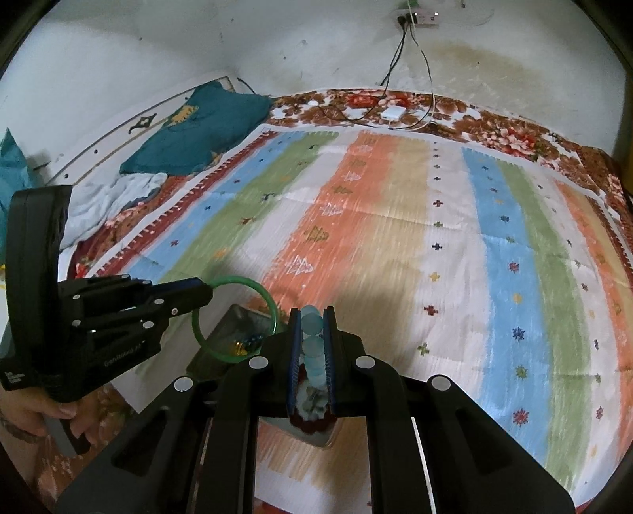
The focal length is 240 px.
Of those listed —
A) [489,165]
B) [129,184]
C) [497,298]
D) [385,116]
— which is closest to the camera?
[497,298]

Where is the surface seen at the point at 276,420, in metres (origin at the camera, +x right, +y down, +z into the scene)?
(-0.039, 0.161, 0.203)

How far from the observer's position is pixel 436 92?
735 millimetres

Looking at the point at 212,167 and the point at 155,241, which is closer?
the point at 155,241

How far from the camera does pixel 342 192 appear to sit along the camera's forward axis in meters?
0.464

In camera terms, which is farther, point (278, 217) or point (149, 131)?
point (149, 131)

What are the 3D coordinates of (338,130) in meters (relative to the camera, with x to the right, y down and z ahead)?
(0.075, -0.415, 0.706)

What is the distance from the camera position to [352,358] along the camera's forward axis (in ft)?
0.270

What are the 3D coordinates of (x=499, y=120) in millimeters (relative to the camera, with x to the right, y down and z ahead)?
(710, -536, 618)

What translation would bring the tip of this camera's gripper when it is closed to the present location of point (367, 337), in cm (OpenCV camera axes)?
(5.8, 5.3, 13.3)

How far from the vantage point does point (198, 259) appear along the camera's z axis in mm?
383

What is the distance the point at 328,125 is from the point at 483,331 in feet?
2.535

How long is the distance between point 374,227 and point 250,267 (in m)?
0.205

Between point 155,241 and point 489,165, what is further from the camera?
point 489,165

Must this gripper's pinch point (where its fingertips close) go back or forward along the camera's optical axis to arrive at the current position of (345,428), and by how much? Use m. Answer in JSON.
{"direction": "forward", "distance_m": 0.062}

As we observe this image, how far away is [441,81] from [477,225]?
773 millimetres

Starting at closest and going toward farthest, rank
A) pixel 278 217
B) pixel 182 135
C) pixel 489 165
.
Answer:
pixel 278 217 < pixel 489 165 < pixel 182 135

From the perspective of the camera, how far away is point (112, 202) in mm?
530

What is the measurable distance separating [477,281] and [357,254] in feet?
0.597

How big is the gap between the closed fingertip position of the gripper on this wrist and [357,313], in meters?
0.167

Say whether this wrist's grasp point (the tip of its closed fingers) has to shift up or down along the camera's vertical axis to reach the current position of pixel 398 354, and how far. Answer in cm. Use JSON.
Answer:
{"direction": "down", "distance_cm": 6.7}

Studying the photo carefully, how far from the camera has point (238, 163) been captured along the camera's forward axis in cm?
63.7

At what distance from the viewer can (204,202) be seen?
51.3 cm

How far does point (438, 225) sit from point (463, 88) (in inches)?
31.53

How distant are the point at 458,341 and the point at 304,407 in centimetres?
18.6

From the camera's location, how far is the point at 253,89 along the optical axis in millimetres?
1049

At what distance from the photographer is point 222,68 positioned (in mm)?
910
